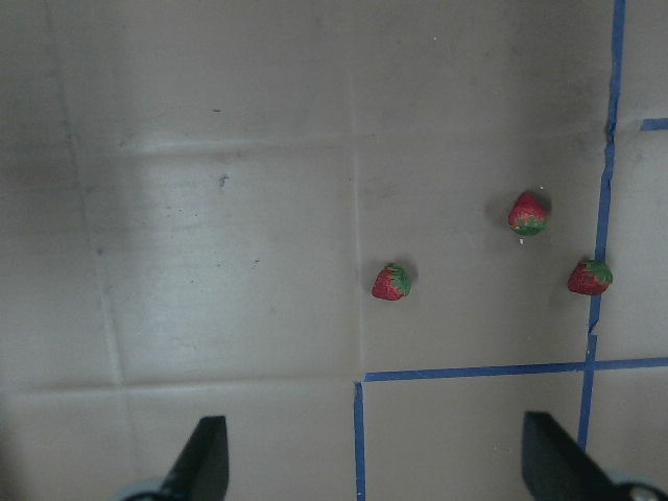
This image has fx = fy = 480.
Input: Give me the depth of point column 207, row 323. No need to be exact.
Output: The z-distance from the camera to point column 207, row 323 is 48cm.
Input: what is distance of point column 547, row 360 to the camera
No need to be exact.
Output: Point column 547, row 360 has a depth from the camera of 49cm.
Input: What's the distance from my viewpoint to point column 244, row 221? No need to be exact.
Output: Point column 244, row 221 is at a depth of 45cm.
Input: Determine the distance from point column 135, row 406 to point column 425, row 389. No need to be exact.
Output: The actual distance between point column 135, row 406 and point column 425, row 389 is close to 30cm.
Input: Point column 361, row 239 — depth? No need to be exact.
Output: The depth of point column 361, row 239 is 46cm.
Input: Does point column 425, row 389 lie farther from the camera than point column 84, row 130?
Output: yes
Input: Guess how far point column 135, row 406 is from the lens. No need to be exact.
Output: Seen from the camera, point column 135, row 406 lies at a depth of 50cm.
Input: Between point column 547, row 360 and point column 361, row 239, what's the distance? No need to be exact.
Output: From point column 547, row 360 to point column 361, row 239 it is 23cm.
